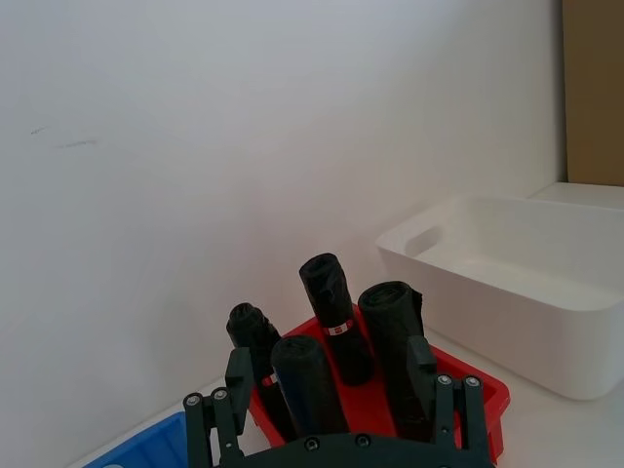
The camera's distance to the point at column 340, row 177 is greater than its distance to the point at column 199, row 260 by 3.4 inches.
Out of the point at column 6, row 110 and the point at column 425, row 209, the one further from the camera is the point at column 425, row 209.
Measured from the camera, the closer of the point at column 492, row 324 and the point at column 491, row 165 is the point at column 492, row 324.
